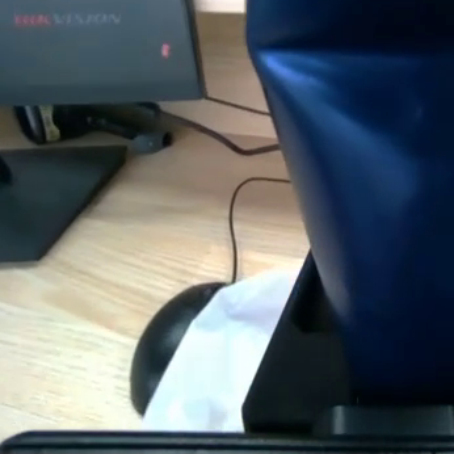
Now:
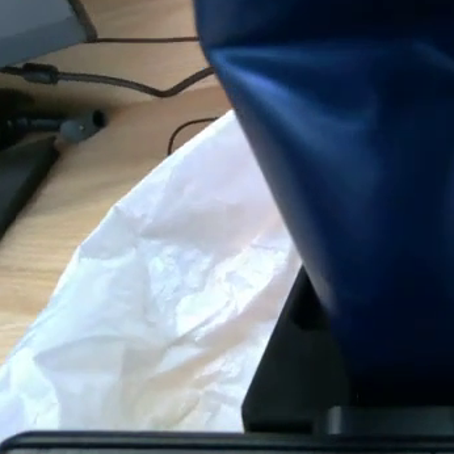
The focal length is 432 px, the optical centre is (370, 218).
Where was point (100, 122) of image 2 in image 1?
[167, 142]
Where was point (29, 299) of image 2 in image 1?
[86, 305]
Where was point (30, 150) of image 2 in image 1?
[102, 152]
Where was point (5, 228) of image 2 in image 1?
[70, 225]
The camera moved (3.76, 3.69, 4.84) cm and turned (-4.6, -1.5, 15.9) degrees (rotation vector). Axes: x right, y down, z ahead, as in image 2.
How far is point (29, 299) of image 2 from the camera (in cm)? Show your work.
Match in image 1: (86, 305)
Lens distortion: small
With the camera's turn undone = (86, 305) rotated by (4.6, 1.5, -15.9) degrees = (136, 339)
Parallax in x = 136 - 29 = 107 px
Pixels from centre = 136 - 370 = -234 px
Depth = (focal length * move right - pixels from centre * move ahead) / parallax = (432 * 3.76 - (-234) * 4.84) / 107 = (1624.32 - (-1132.56)) / 107 = 2756.88 / 107 = 25.8 cm
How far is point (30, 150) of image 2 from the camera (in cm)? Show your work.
Match in image 1: (102, 152)
Lens distortion: small
With the camera's turn undone = (102, 152) rotated by (4.6, 1.5, -15.9) degrees = (103, 192)
Parallax in x = 103 - 30 = 73 px
Pixels from centre = 103 - 370 = -267 px
Depth = (focal length * move right - pixels from centre * move ahead) / parallax = (432 * 3.76 - (-267) * 4.84) / 73 = (1624.32 - (-1292.28)) / 73 = 2916.6 / 73 = 40.0 cm
